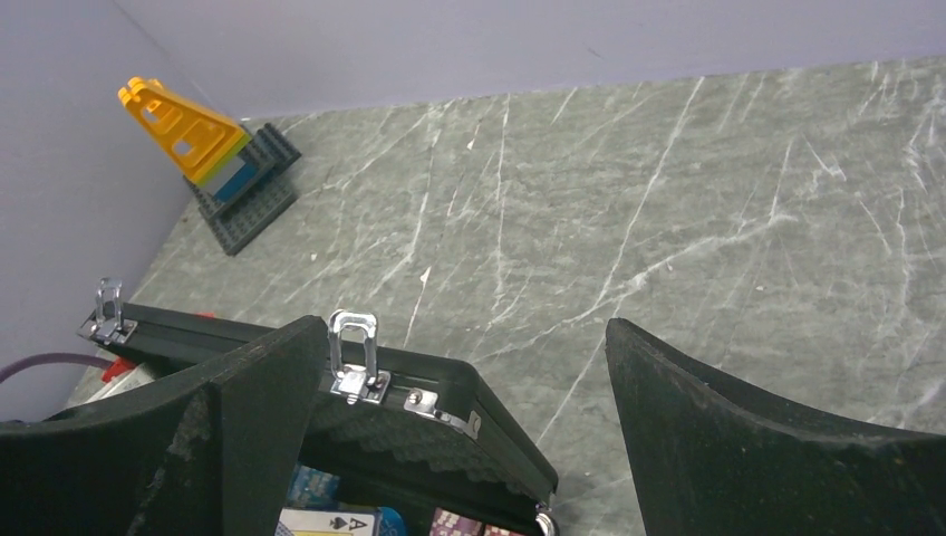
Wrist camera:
Input: What about the silver latch seen at column 363, row 382, within 7 inches of the jaw tips?
Output: Yes.
